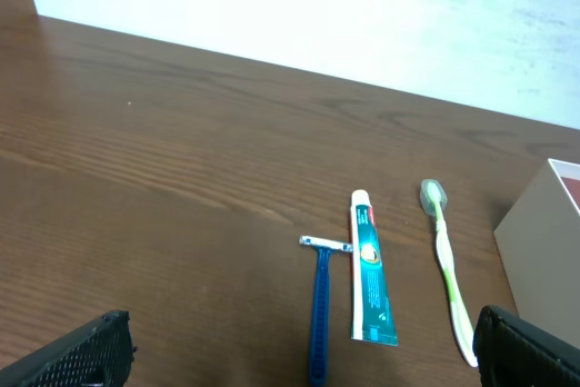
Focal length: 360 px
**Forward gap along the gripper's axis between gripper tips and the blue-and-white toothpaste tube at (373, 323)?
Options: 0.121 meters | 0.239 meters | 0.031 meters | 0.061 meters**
0.121 meters

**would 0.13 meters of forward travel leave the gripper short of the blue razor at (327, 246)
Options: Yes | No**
Yes

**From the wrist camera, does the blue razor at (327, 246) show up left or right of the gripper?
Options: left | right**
right

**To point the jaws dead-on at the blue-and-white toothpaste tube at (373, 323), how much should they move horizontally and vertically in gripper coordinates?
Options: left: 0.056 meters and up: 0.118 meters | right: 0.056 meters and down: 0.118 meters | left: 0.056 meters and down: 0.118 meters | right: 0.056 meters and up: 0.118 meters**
right: 0.056 meters and down: 0.118 meters

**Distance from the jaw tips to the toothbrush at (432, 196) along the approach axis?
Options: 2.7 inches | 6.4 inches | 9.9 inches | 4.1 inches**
9.9 inches

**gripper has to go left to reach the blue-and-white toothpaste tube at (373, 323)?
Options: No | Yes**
No

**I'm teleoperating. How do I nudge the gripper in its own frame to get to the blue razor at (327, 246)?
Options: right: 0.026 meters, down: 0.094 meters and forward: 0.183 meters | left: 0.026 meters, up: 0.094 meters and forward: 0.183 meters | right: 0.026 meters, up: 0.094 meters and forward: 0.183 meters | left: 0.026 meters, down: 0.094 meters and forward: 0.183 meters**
right: 0.026 meters, down: 0.094 meters and forward: 0.183 meters

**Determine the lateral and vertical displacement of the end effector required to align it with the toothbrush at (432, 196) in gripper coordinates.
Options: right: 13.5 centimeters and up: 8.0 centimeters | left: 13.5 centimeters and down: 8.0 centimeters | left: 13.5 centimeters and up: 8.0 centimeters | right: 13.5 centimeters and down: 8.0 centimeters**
right: 13.5 centimeters and down: 8.0 centimeters

